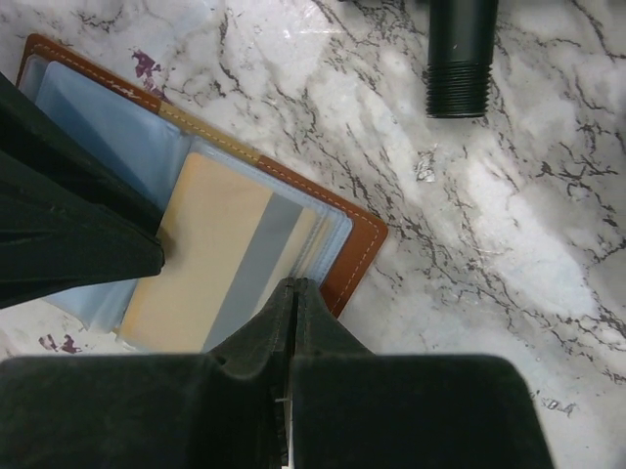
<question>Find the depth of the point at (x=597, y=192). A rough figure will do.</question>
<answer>14 cm.</answer>
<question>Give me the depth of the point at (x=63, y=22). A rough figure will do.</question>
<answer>15 cm.</answer>
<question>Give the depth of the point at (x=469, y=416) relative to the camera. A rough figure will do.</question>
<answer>3 cm.</answer>
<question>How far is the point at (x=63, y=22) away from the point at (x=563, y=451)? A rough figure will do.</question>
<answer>27 cm.</answer>
